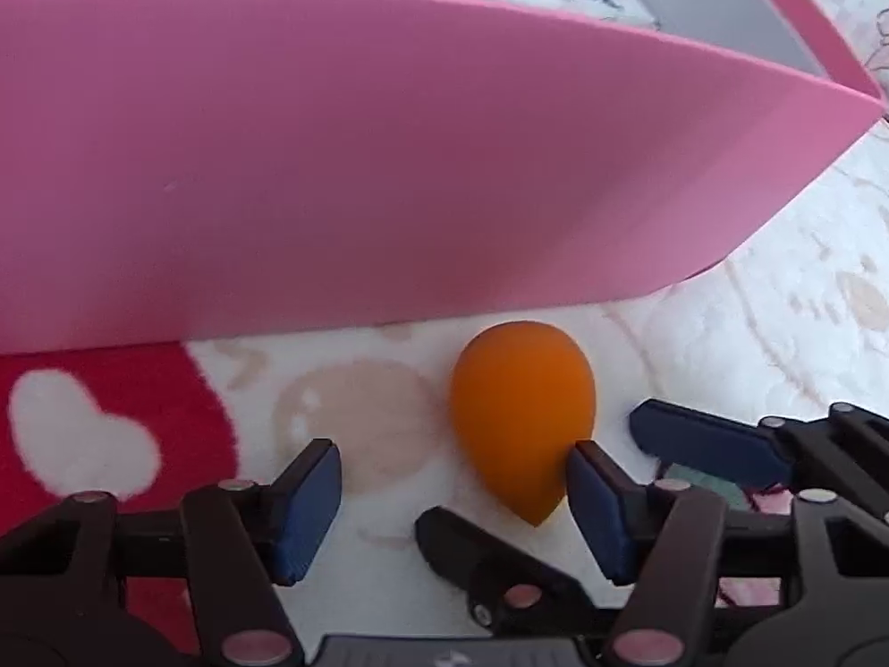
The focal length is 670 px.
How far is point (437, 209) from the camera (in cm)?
14.3
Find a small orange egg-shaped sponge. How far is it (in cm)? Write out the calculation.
Pixel: (523, 386)
Edges: (485, 486), (555, 327)
Span in the image = √((555 - 485)² + (486 - 327)²) = 174 px
Physical span ≈ 4.4 cm
Distance from the camera = focal length · physical span / span in the image = 670 · 4.4 / 174 = 16.9 cm
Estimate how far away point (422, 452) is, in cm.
17.6
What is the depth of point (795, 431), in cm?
17.4
